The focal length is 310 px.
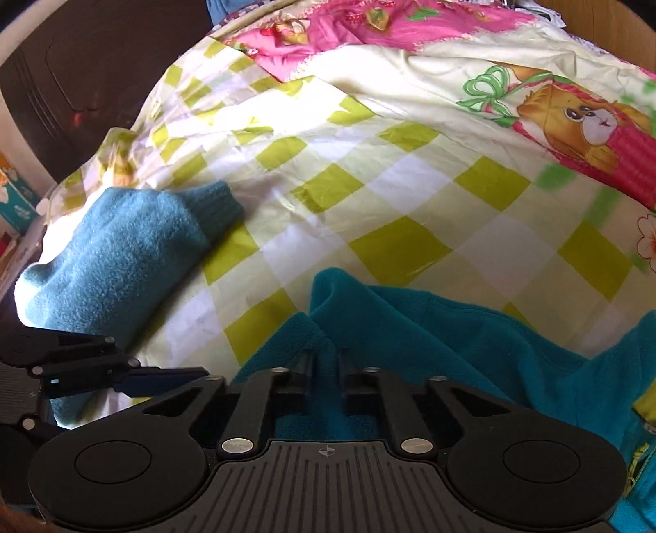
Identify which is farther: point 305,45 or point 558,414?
point 305,45

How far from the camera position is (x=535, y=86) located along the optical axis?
235 millimetres

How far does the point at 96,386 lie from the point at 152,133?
1.869ft

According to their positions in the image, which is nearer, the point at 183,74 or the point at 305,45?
the point at 305,45

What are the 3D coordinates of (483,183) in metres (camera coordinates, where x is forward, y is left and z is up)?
(0.223, -0.127, 0.082)

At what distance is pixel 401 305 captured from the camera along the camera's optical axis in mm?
176

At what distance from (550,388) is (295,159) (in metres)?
0.32

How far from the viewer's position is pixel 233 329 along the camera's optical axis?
21.3 cm

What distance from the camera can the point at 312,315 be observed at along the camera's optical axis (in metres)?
0.16

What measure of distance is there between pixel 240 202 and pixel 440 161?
0.659 ft

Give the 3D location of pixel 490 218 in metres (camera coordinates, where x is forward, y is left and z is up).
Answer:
(0.203, -0.119, 0.048)

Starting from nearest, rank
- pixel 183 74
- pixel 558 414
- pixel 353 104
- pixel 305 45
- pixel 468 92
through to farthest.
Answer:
pixel 558 414
pixel 468 92
pixel 353 104
pixel 305 45
pixel 183 74

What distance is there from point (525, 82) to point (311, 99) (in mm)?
278

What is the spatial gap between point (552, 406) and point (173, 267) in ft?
0.95

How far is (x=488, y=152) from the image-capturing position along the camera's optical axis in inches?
9.43

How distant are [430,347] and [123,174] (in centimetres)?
60.1

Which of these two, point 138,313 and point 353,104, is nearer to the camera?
point 138,313

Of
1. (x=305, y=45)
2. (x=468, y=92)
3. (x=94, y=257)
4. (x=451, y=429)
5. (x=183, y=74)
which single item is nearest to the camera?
(x=451, y=429)

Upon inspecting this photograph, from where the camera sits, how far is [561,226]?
17.6 cm

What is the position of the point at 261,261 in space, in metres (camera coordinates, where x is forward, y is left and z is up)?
(0.242, 0.056, 0.017)

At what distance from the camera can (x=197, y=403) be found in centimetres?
7.0

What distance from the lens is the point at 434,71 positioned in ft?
1.00

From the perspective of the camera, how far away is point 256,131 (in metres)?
0.40
